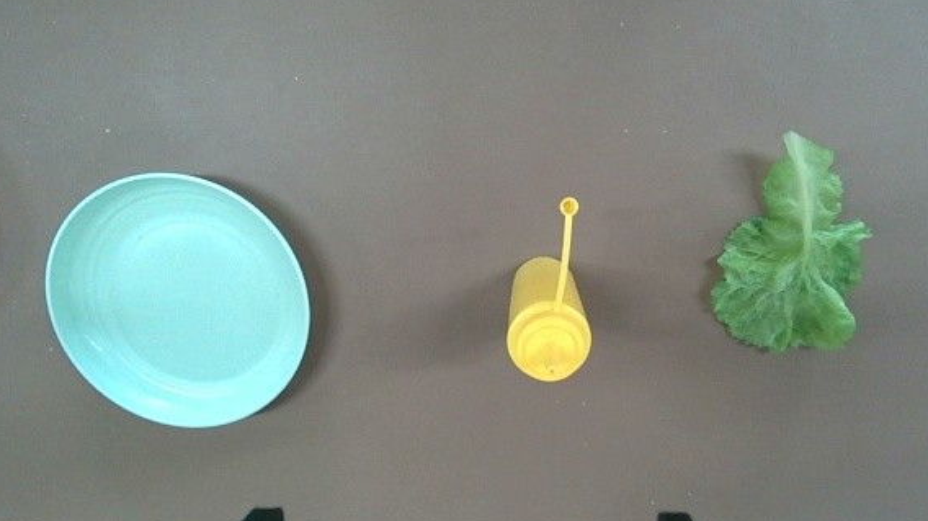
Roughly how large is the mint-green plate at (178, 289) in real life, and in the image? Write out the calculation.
Actual size ≈ 19.7 cm
Edge pixels: (81, 202), (274, 395)
Size in pixels = √((274 - 81)² + (395 - 202)²) = 273 px
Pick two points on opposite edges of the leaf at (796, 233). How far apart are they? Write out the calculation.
Actual size ≈ 16.2 cm
Edge pixels: (776, 352), (812, 143)
Size in pixels = √((812 - 776)² + (352 - 143)²) = 212 px
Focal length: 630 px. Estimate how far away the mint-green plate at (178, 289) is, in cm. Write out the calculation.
Depth = focal length · actual size / size in pixels = 630 · 19.7 / 273 = 45.5 cm
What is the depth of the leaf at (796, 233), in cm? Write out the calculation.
Depth = focal length · actual size / size in pixels = 630 · 16.2 / 212 = 48.1 cm
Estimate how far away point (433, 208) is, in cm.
47.9
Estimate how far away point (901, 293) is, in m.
0.493
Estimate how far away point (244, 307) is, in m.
0.493
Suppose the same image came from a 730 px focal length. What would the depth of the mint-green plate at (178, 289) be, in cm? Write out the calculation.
Depth = focal length · actual size / size in pixels = 730 · 19.7 / 273 = 52.7 cm
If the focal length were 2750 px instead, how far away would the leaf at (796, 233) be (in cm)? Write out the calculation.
Depth = focal length · actual size / size in pixels = 2750 · 16.2 / 212 = 210.1 cm
